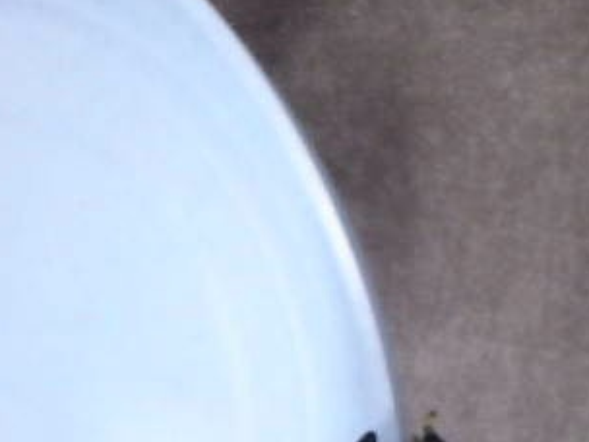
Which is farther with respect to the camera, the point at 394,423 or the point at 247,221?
the point at 247,221

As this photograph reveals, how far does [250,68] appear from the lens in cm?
14.1

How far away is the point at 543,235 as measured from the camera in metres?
0.24

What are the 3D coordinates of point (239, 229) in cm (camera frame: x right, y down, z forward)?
(-1.0, 0.2, 15.8)

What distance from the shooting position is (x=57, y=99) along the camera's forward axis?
0.560ft

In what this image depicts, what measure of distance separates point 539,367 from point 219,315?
0.11 metres

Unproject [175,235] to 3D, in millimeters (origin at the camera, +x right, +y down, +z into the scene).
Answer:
(-22, 3, 166)

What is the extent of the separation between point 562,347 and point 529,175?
0.164ft

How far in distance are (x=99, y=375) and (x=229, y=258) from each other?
40 mm

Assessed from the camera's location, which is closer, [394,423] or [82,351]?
[394,423]

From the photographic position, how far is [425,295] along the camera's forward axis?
0.26 metres

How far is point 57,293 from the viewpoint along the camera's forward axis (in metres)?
0.18

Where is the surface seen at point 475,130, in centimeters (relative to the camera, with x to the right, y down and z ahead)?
(5.3, -2.7, 25.5)

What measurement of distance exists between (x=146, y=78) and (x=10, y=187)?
41mm

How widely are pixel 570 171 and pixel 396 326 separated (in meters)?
0.07

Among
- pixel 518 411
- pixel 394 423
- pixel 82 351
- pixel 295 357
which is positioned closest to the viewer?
pixel 394 423

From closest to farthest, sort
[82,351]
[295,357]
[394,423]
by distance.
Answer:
1. [394,423]
2. [295,357]
3. [82,351]

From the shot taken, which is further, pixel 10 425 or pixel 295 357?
pixel 10 425

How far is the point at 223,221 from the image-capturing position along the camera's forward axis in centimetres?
16.0

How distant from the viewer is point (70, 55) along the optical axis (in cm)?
16.6

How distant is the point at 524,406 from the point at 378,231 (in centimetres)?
6.9

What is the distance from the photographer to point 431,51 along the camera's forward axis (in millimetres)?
265

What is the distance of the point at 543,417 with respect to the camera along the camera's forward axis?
23.3 centimetres
